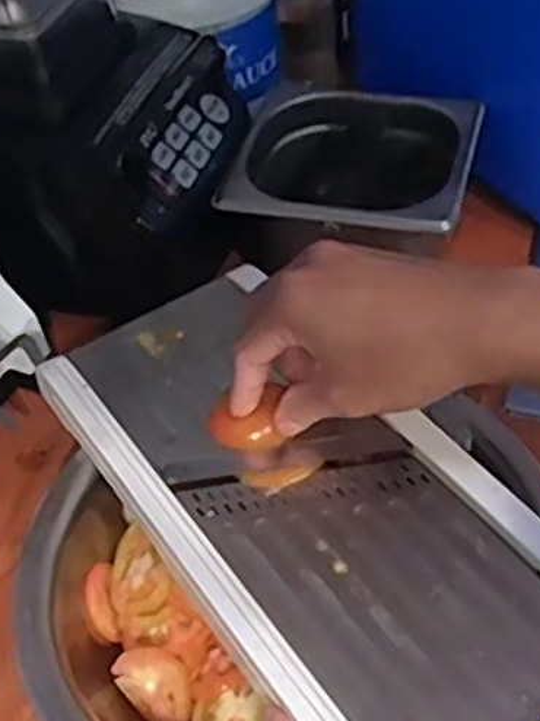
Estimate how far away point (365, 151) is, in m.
0.656
